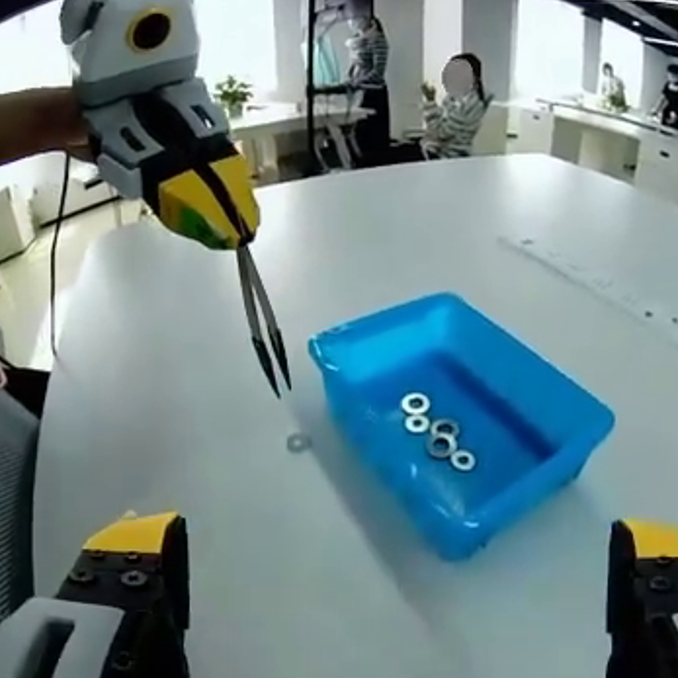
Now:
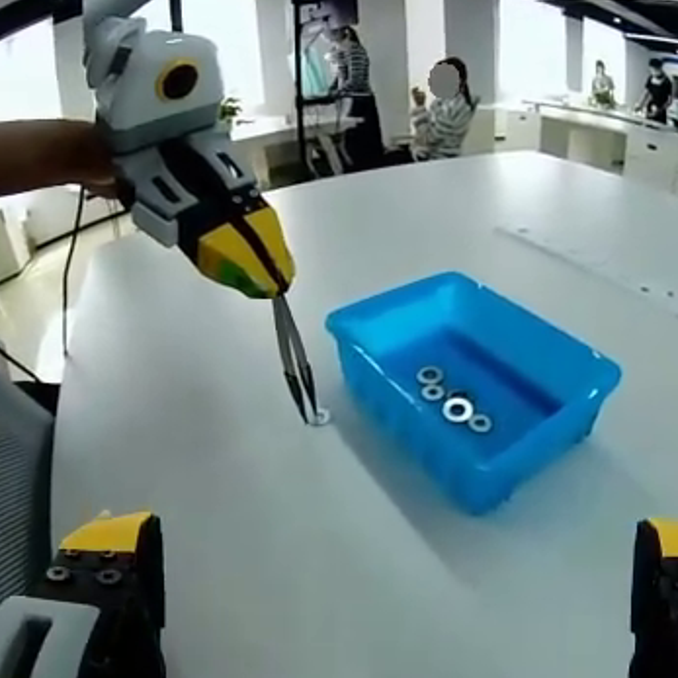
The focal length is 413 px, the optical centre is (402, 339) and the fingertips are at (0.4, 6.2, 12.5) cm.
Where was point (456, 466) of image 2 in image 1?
[433, 513]
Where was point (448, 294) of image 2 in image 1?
[441, 317]
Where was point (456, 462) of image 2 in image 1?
[433, 510]
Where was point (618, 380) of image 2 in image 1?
[611, 427]
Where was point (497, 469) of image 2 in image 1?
[474, 525]
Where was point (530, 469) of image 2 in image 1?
[513, 516]
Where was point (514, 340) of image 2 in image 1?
[507, 372]
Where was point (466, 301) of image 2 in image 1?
[459, 326]
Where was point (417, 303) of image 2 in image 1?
[408, 326]
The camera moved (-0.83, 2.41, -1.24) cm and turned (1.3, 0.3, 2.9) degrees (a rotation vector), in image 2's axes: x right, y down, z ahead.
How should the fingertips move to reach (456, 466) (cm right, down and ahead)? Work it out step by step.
In image 1: (433, 513)
Lens distortion: too large to triangulate
Depth by eye: about 19.7 cm
Right of the camera: about 2.6 cm
Down from the camera: about 6.3 cm
Offset = (right, down, depth) - fingertips = (2.6, 6.3, 19.7) - (0.4, 6.2, 12.5) = (2.2, 0.1, 7.2) cm
Between the fingers? no
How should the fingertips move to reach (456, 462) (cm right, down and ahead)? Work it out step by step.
In image 1: (433, 510)
Lens distortion: too large to triangulate
Depth by eye: about 19.5 cm
Right of the camera: about 2.6 cm
Down from the camera: about 6.0 cm
Offset = (right, down, depth) - fingertips = (2.6, 6.0, 19.5) - (0.4, 6.2, 12.5) = (2.2, -0.2, 7.0) cm
Between the fingers? no
